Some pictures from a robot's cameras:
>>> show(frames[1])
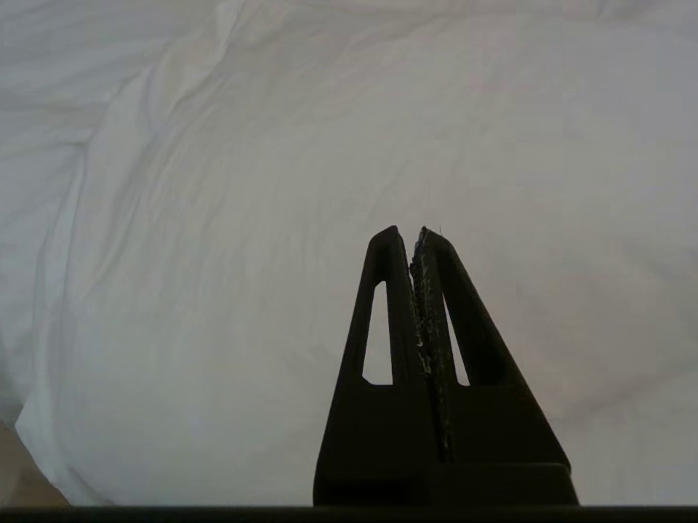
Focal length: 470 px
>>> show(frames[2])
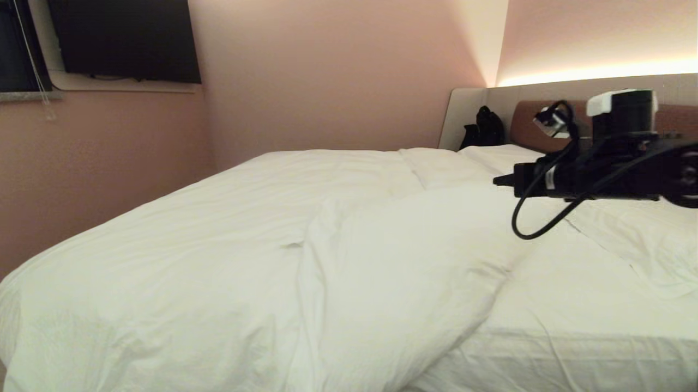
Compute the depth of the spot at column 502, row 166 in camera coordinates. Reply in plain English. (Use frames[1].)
I'd estimate 0.32 m.
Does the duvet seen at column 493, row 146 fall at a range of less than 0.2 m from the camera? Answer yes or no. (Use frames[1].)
No
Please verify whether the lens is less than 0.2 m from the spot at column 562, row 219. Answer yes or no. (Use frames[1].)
No
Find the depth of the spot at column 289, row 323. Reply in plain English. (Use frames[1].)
Its depth is about 0.34 m.
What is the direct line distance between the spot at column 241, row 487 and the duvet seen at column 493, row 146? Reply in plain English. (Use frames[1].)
Looks like 0.32 m.
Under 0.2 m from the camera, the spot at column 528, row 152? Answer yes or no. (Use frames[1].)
No
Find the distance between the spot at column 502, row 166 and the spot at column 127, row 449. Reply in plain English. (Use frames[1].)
Estimated: 0.38 m.
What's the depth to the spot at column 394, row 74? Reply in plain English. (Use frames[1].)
0.38 m or so.
